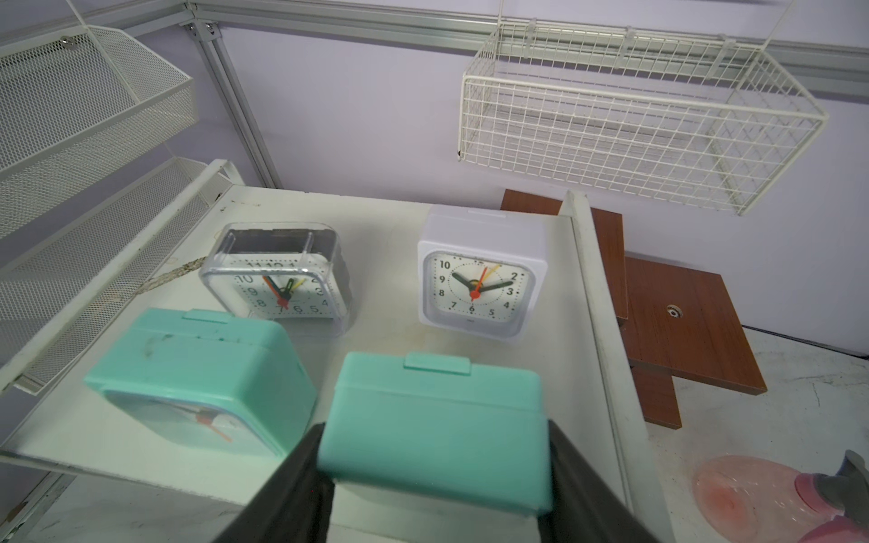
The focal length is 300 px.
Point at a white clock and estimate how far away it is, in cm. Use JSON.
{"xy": [481, 250], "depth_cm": 13.7}
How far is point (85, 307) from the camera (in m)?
0.167
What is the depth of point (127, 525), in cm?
39.2
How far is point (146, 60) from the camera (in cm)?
37.1
